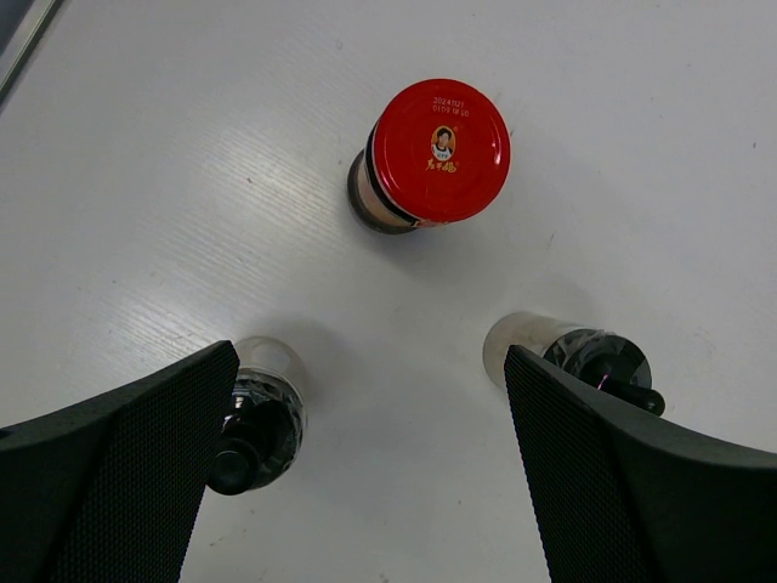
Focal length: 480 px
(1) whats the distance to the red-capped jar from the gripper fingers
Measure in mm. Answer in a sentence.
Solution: I'd put it at 106 millimeters.
